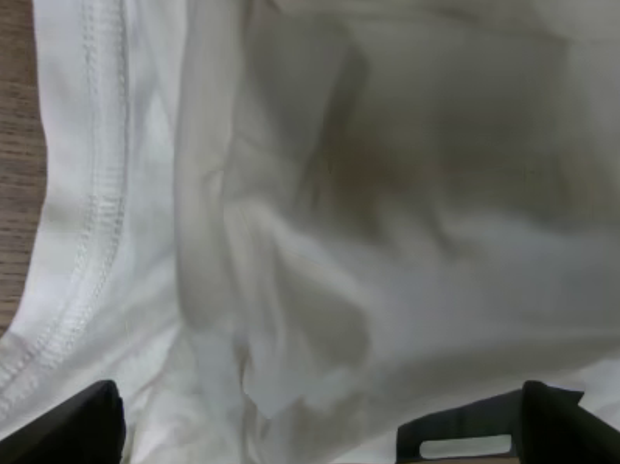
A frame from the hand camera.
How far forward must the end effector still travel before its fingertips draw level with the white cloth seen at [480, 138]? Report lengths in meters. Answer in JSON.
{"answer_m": 0.081}
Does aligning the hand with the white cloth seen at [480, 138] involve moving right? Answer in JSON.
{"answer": true}
